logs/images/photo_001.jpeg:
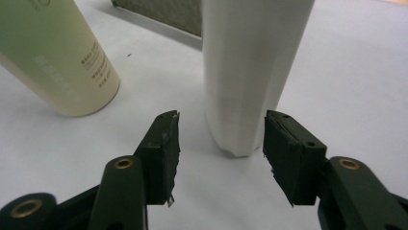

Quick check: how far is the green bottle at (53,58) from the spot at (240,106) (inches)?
5.9 inches
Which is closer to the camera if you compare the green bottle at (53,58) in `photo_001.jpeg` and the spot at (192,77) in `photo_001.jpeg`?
the green bottle at (53,58) in `photo_001.jpeg`
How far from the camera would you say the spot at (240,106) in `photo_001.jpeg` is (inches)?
5.5 inches
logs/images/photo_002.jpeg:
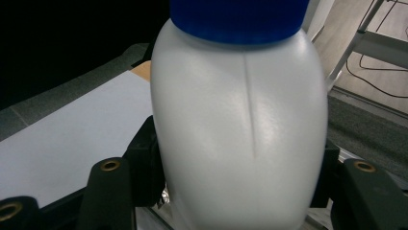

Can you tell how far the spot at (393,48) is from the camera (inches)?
48.7 inches
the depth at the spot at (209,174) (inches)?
2.4 inches
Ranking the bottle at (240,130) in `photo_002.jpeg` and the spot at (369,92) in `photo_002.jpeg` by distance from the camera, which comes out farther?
the spot at (369,92) in `photo_002.jpeg`
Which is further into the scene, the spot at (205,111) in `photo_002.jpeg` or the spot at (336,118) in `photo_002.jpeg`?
the spot at (336,118) in `photo_002.jpeg`
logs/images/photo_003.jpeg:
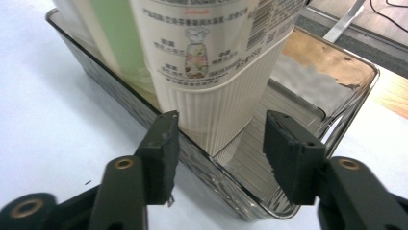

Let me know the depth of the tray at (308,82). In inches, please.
8.9 inches
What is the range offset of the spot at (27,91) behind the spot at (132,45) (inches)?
4.3 inches
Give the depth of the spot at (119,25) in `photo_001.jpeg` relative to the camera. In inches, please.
12.4 inches
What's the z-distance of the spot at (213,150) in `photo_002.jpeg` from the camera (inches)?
2.4 inches
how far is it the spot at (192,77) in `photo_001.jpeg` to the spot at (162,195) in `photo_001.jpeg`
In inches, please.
7.3 inches
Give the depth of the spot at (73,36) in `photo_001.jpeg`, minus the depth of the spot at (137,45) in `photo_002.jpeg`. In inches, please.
-65.8 inches
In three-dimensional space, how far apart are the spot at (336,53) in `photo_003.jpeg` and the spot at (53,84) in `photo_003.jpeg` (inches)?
12.0 inches
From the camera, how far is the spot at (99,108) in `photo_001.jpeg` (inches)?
8.9 inches
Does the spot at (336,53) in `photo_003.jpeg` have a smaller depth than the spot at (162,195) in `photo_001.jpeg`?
nope
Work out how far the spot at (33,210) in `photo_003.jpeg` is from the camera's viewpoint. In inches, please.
2.0 inches
